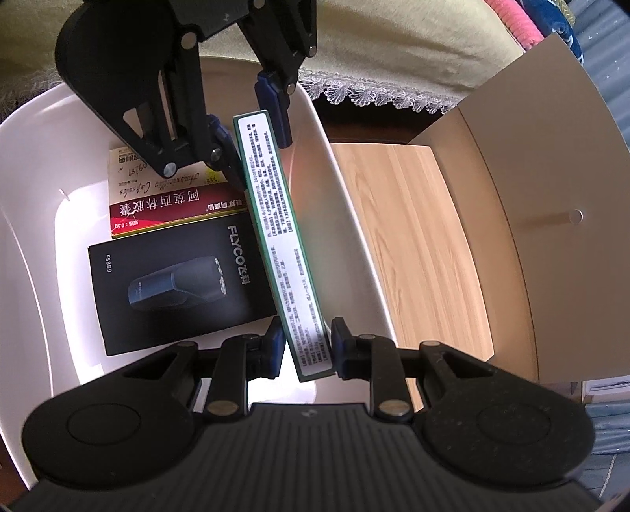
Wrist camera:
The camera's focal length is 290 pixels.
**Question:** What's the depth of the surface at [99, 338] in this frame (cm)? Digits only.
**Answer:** 18.2

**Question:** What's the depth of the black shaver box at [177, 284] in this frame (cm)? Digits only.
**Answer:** 17.9

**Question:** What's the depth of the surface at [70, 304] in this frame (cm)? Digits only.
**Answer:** 17.8

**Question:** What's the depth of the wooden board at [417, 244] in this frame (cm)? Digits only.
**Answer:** 32.6

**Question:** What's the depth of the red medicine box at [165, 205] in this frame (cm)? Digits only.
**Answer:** 18.7

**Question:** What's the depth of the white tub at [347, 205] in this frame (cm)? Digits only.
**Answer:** 16.1

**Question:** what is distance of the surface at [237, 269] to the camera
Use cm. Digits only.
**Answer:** 19.6

